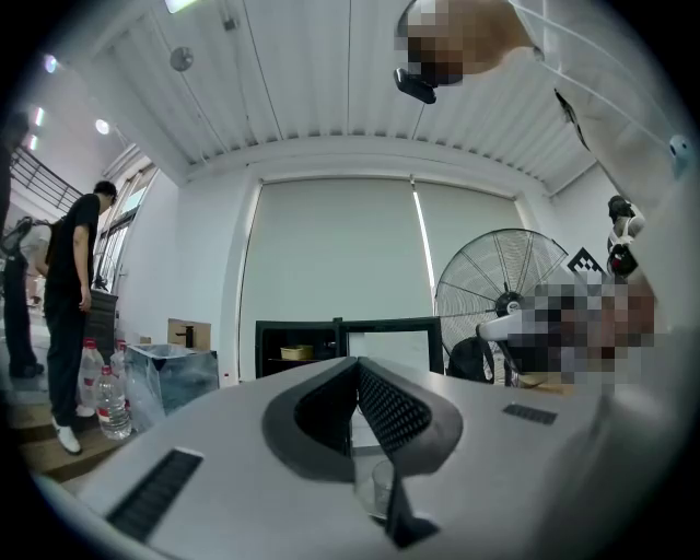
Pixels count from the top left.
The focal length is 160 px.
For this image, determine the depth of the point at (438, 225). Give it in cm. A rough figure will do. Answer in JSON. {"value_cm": 156}
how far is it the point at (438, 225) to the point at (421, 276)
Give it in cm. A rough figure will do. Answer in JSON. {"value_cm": 61}
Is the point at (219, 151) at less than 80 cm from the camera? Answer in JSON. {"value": false}
